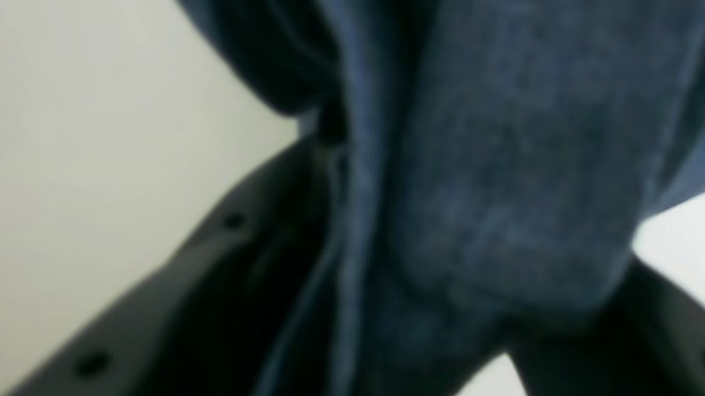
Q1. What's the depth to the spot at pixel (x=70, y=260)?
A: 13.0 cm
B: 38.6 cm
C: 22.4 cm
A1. C

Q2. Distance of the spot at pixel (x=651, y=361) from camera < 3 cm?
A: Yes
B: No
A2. B

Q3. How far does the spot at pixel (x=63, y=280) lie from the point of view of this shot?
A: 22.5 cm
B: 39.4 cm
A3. A

